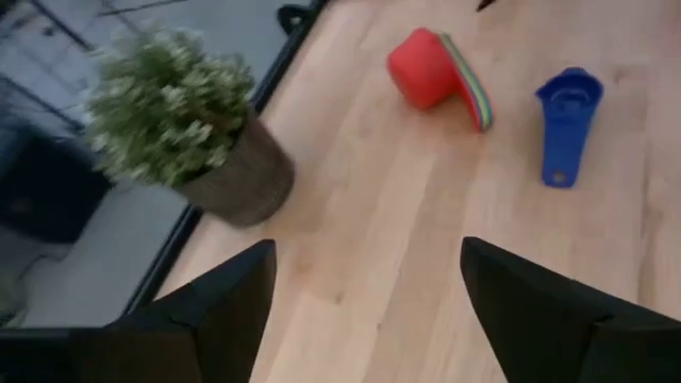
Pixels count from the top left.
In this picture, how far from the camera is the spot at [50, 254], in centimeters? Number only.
202.8
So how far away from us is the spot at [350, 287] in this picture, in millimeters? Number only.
354
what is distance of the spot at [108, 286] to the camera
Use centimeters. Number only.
169.7
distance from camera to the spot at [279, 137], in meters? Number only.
0.514
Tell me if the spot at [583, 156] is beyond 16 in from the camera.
no
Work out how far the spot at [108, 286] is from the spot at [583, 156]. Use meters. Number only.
2.019
